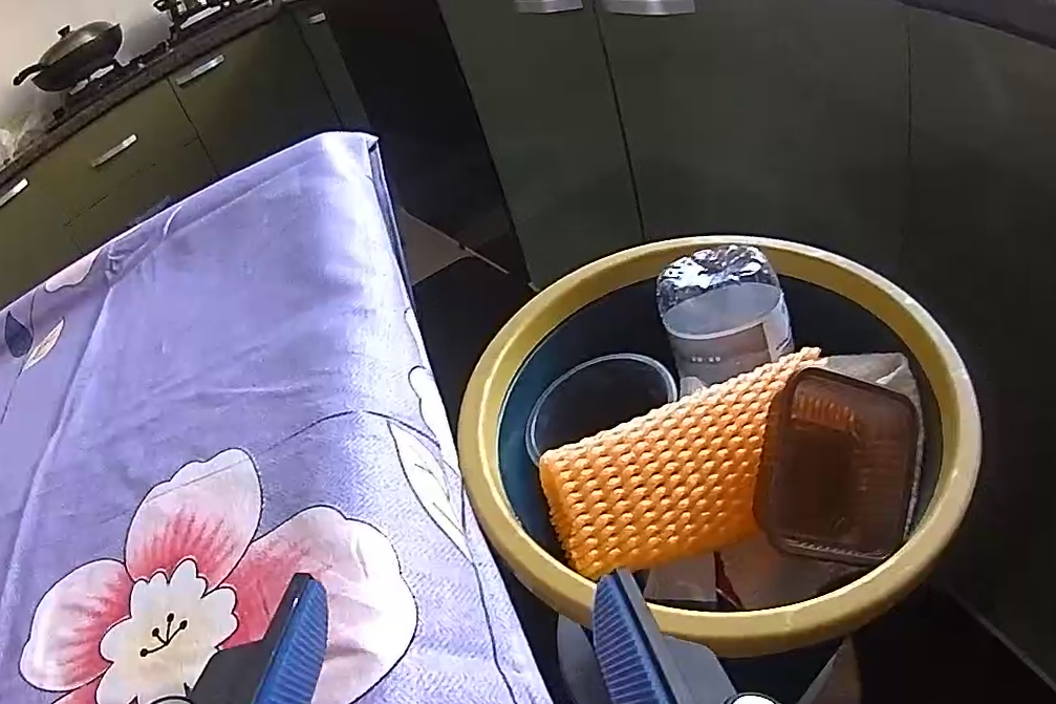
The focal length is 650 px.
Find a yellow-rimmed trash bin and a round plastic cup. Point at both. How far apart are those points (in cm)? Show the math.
Yellow-rimmed trash bin: at (601, 307), depth ≈ 34.3 cm
Round plastic cup: at (601, 392), depth ≈ 32.7 cm
Gap across the image ≈ 4.8 cm
Depth gap = 34.3 − 32.7 = 1.6 cm
Straight-line distance = √(gap across the image² + depth gap²) = √(4.8² + 1.6²) = 5.1 cm
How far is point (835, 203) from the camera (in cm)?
53.2
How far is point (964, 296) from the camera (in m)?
0.443
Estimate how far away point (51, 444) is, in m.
0.316
